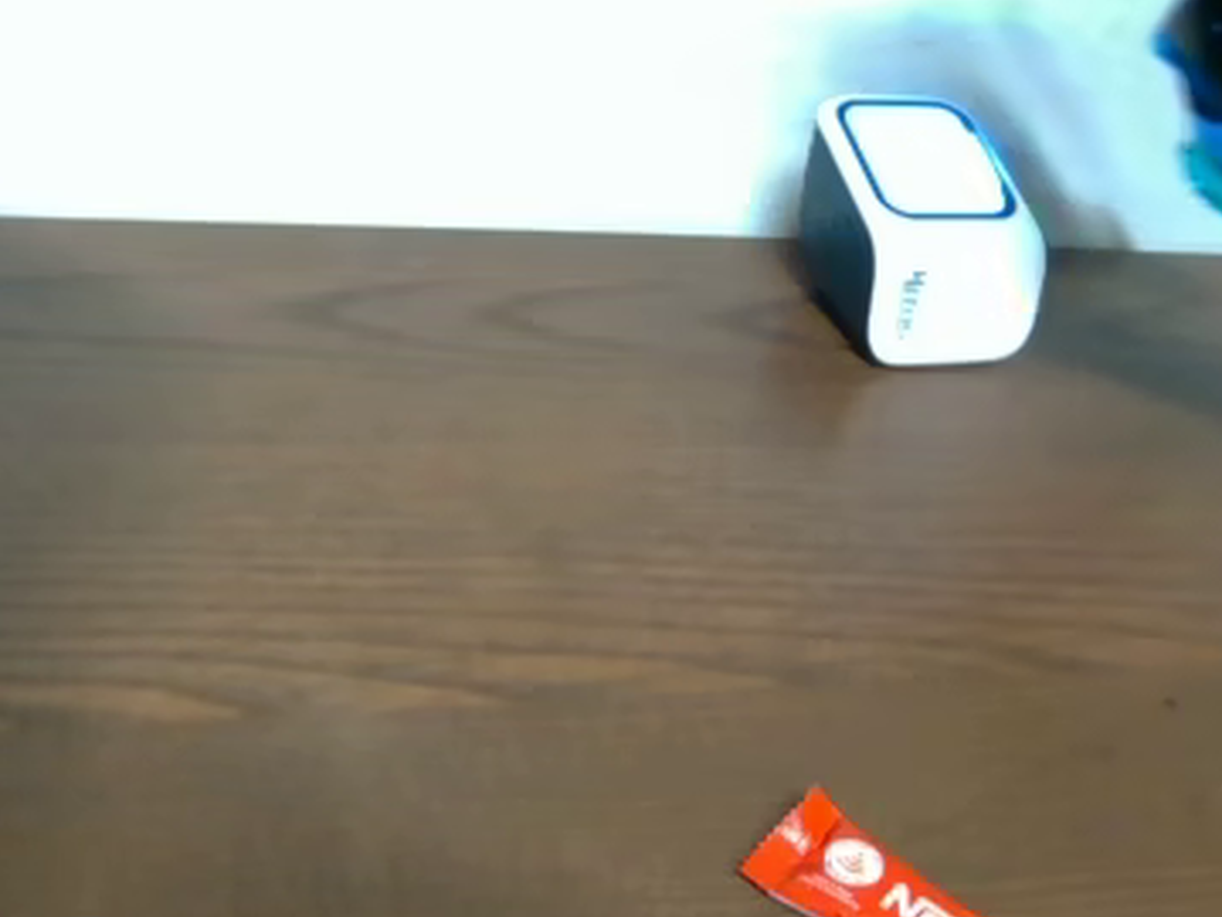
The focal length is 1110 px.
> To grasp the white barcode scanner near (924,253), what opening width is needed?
Approximately 119 millimetres
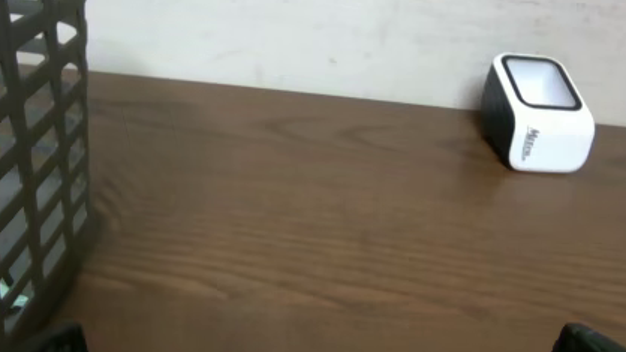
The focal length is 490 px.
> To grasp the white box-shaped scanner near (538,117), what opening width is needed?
Approximately 113 millimetres
